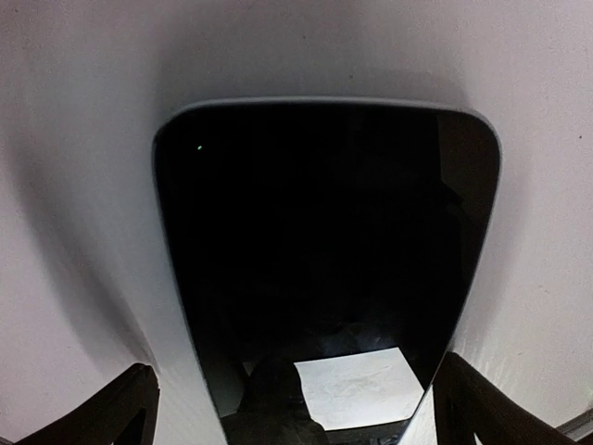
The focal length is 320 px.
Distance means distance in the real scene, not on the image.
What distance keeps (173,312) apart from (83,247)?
0.105 ft

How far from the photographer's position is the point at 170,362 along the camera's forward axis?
0.307 feet

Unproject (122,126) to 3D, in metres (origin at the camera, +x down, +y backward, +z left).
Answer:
(-0.022, -0.063, 0.038)

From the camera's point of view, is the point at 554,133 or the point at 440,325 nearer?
the point at 554,133

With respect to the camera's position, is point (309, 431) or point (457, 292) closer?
point (457, 292)

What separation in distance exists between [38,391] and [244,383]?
0.412 feet

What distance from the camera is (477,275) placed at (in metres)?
0.077

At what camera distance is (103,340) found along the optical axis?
9.2cm

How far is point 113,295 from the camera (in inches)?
3.25

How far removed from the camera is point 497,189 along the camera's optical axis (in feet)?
0.220

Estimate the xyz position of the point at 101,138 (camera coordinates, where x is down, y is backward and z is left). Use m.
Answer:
(-0.020, -0.064, 0.044)

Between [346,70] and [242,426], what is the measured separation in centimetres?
12.5

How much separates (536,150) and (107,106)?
0.104 metres

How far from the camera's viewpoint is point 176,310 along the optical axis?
0.084m

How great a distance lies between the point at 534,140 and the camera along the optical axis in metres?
0.062

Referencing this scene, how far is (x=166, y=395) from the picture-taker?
0.103 m

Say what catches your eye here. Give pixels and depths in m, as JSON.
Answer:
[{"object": "phone", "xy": [324, 241], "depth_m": 0.071}]
